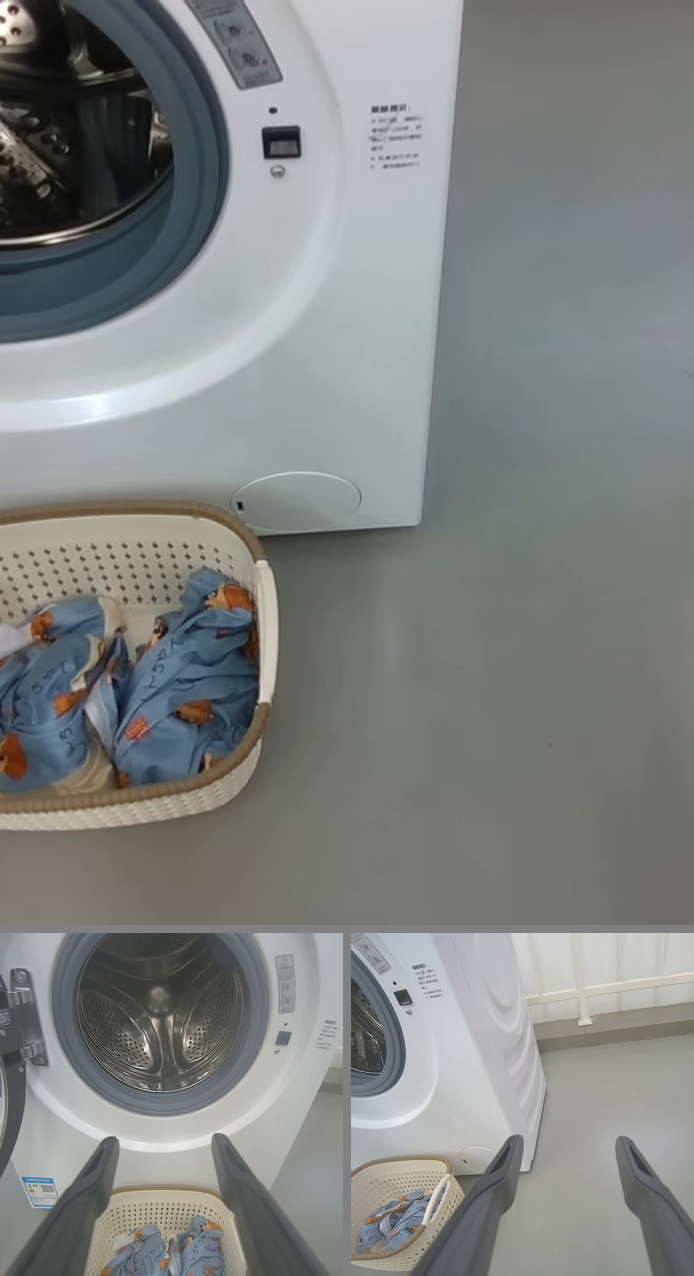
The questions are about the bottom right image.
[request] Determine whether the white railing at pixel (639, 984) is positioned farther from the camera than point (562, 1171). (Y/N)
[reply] Y
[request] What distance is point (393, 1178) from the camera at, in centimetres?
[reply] 65.9 centimetres
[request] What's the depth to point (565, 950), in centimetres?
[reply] 119.6 centimetres
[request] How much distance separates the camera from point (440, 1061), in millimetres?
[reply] 453 millimetres
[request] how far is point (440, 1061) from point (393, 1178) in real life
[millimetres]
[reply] 391 millimetres
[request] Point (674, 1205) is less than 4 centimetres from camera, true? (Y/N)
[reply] N
